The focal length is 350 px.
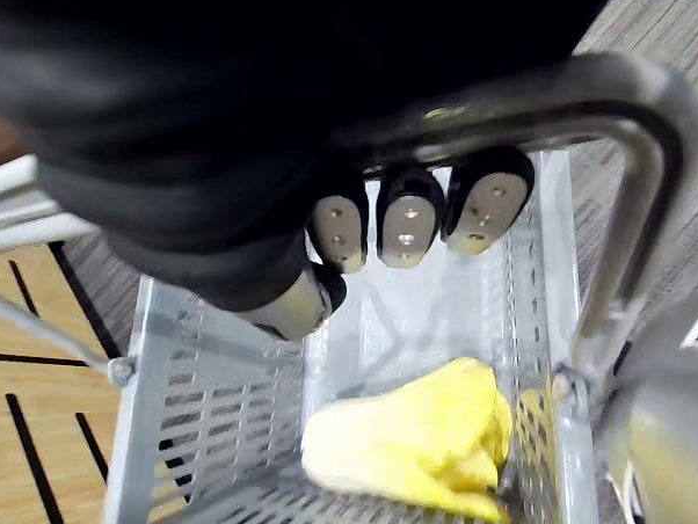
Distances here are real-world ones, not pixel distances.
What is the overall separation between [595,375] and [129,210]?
0.461ft

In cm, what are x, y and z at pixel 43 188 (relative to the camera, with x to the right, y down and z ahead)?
(-4.9, -1.2, 5.5)

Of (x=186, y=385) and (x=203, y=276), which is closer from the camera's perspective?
(x=203, y=276)

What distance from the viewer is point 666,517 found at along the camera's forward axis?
0.354ft

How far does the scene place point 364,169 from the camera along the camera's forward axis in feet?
0.25

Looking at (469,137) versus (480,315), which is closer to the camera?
(469,137)

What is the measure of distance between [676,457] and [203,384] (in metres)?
0.27

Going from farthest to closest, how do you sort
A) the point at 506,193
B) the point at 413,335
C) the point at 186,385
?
the point at 413,335, the point at 186,385, the point at 506,193

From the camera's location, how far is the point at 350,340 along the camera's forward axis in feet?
1.23

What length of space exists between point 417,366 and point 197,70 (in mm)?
335

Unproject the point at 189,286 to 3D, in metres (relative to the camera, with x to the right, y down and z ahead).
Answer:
(-0.033, 0.005, 0.072)

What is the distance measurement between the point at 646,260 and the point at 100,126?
9.4 centimetres

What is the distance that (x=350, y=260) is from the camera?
0.11 meters

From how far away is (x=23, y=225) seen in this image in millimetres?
119

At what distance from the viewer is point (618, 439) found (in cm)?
12.9

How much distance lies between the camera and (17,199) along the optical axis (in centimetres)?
11.0

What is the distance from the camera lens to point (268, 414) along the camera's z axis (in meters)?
0.32

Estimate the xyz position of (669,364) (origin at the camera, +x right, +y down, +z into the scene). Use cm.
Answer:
(10.8, 3.5, 11.8)

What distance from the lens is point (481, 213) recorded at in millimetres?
89

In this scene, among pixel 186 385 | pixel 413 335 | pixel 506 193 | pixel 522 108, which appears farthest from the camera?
pixel 413 335

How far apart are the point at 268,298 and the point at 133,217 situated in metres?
0.04

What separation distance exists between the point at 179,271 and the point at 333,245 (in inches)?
1.74
